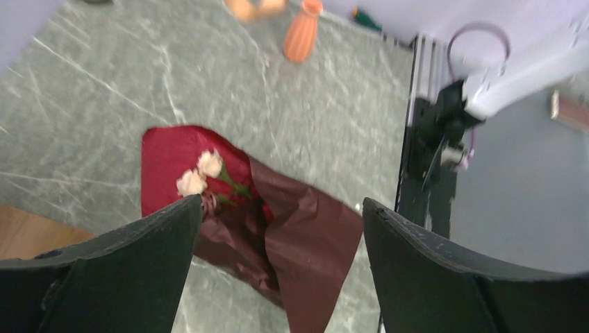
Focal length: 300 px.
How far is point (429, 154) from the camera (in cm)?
60.6
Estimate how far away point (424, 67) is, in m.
0.719
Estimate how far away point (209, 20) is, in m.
0.612
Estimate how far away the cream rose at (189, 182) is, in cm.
46.1
